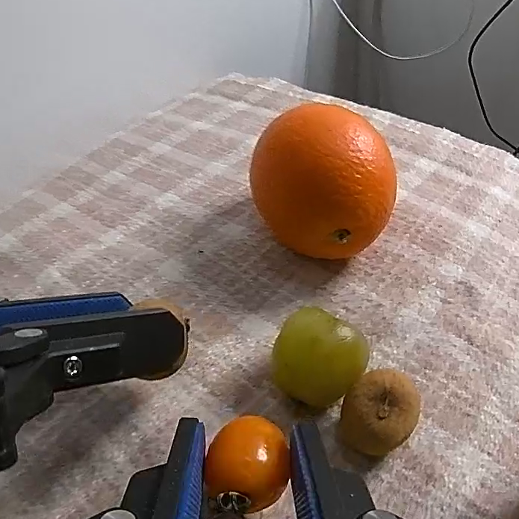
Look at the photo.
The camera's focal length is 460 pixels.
width of the green fruit at pixel (x=319, y=353):
3.0 centimetres
proximity winner the green fruit at pixel (x=319, y=353) vs the small orange tomato:
The small orange tomato
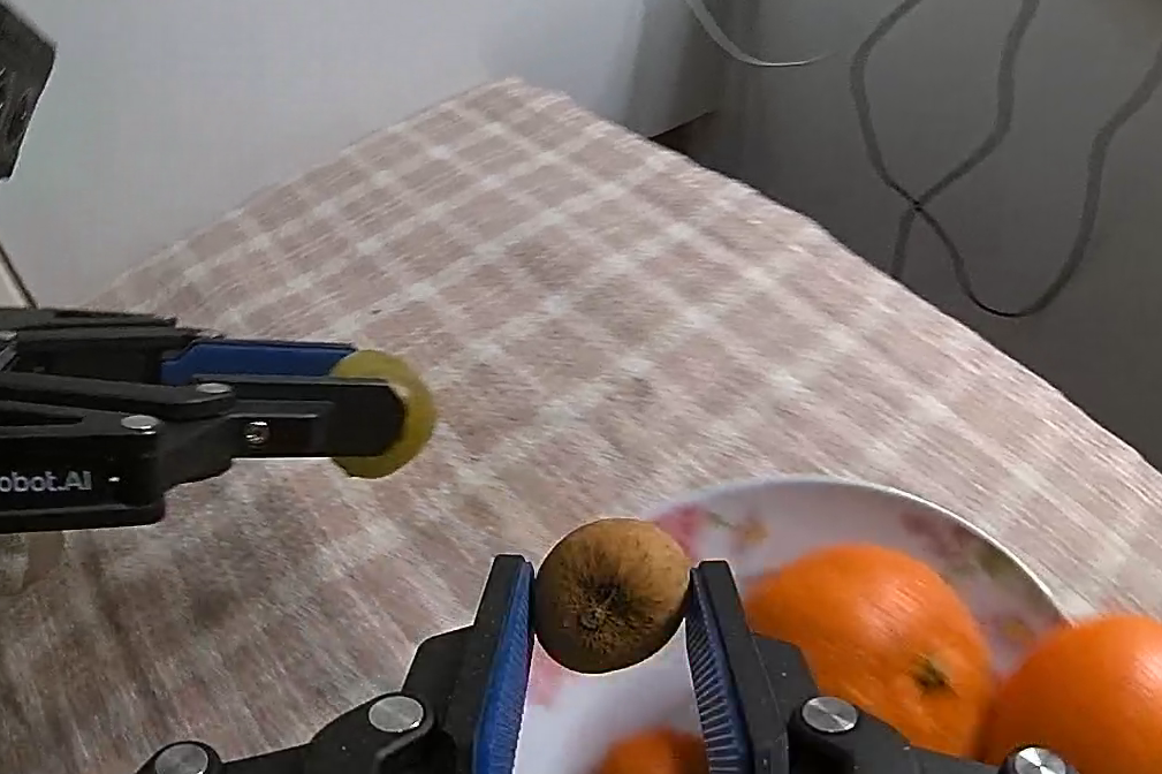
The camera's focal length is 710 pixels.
width of the brown fruit at pixel (x=613, y=585):
2.5 centimetres
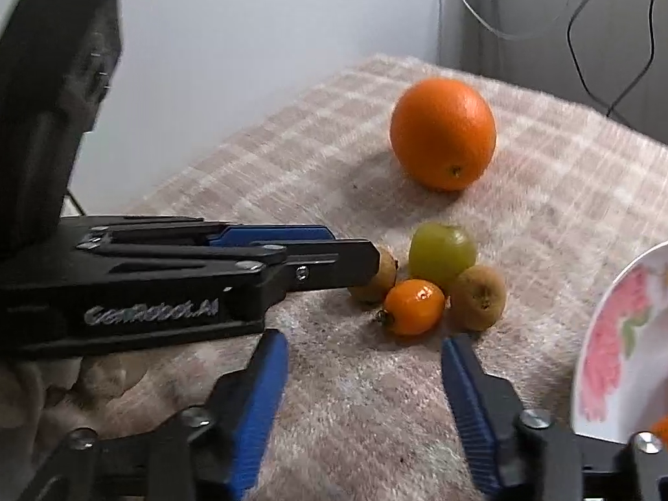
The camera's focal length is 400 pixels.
width of the small orange tomato:
2.6 centimetres
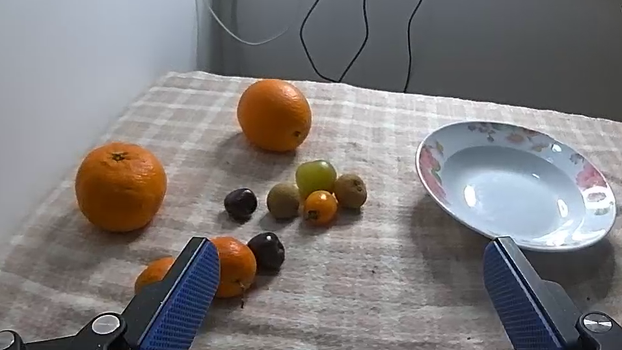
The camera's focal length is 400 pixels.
width of the large orange at pixel (x=274, y=114):
7.0 centimetres
